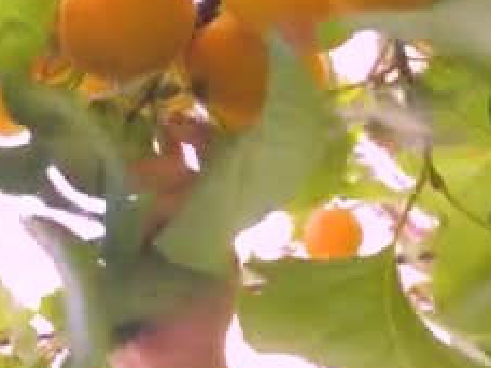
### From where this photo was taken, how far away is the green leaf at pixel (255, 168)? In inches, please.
25.9

